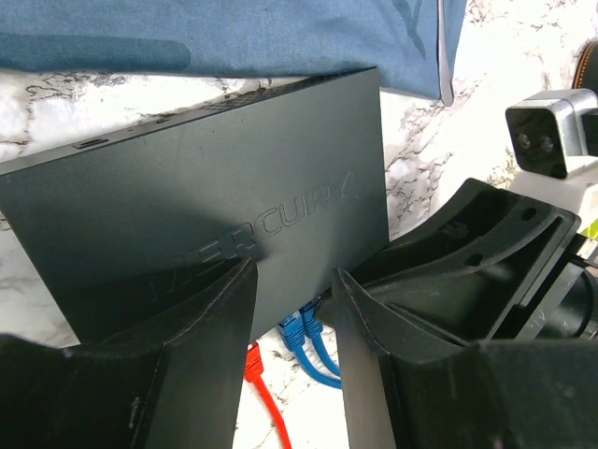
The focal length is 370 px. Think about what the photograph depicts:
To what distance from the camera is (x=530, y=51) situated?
1.134ft

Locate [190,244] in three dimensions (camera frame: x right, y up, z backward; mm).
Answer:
(-40, -6, -132)

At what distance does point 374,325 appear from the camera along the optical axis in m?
0.084

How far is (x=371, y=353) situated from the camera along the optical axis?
6.6 centimetres

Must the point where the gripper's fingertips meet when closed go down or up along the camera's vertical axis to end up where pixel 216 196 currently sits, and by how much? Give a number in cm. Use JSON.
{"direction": "up", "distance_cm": 3.0}

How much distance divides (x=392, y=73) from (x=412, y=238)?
9.2 centimetres

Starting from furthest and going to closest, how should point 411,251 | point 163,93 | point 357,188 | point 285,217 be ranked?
point 411,251 → point 357,188 → point 285,217 → point 163,93

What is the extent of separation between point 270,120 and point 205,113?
0.084ft

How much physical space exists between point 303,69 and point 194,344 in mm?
122

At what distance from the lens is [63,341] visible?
0.444ft

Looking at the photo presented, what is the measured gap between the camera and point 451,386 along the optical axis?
36mm

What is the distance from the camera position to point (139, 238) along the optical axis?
0.391 ft

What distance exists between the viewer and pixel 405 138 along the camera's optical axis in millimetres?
246

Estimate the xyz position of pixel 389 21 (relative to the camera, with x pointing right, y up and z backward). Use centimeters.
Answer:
(4.5, 10.8, -18.8)

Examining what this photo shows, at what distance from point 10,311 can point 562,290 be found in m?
0.227

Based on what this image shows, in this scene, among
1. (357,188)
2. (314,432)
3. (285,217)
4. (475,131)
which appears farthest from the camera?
(475,131)

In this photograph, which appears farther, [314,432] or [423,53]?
[314,432]

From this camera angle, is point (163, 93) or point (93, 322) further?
point (163, 93)

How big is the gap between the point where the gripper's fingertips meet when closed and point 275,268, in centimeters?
1.4

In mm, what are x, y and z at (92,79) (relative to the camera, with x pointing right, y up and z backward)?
(-70, 50, -122)

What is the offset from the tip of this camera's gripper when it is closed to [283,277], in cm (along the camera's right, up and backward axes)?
(-0.2, -0.3, -1.8)

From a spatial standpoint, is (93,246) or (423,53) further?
(423,53)

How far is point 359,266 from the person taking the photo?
20.7 centimetres

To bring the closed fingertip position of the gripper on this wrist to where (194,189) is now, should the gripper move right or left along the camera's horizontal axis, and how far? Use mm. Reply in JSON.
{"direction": "left", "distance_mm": 31}

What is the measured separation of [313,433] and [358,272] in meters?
0.135

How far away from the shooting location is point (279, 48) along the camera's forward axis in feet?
0.481
